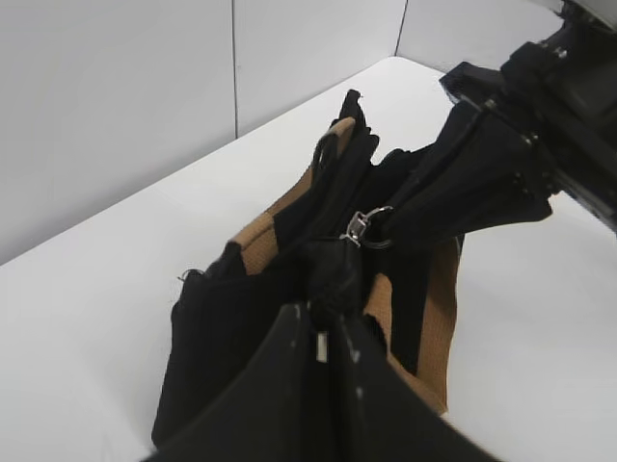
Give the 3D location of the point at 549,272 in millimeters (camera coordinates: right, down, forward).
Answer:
(262, 62, 518)

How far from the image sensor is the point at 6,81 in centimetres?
38.0

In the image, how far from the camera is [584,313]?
1.580ft

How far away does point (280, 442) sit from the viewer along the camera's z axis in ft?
0.21

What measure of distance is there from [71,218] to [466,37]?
2.214 ft

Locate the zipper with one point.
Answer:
(359, 228)

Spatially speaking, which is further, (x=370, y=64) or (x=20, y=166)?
(x=370, y=64)

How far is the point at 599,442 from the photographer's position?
0.38 meters

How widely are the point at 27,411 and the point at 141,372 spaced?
0.08m

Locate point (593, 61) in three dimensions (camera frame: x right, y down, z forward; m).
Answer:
(0.123, -0.066, 0.206)

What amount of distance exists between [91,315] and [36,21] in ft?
0.81

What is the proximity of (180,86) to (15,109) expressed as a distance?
17.2cm

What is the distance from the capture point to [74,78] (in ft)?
1.39

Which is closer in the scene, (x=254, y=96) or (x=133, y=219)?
(x=133, y=219)

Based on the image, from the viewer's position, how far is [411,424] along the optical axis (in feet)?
0.23

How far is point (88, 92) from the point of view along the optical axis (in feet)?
1.45

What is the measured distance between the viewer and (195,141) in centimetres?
59.0
